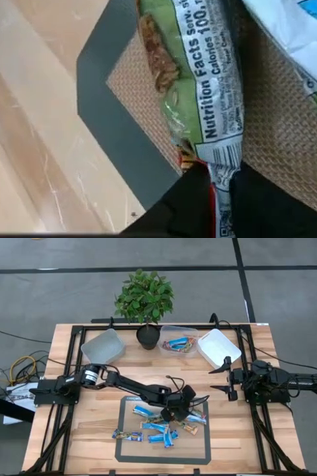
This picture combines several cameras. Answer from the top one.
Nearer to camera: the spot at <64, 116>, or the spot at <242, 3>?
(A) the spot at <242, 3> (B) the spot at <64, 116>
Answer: (A)
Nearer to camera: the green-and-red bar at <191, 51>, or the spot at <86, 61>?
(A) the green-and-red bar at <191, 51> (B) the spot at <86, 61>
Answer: (A)
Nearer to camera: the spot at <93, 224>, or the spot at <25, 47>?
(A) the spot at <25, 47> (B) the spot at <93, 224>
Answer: (B)
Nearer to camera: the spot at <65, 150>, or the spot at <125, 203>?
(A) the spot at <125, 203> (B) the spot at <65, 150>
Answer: (A)
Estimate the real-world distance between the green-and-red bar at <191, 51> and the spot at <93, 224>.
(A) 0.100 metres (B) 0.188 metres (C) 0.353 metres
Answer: (A)
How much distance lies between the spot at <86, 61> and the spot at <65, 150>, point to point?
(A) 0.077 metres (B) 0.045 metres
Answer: (B)
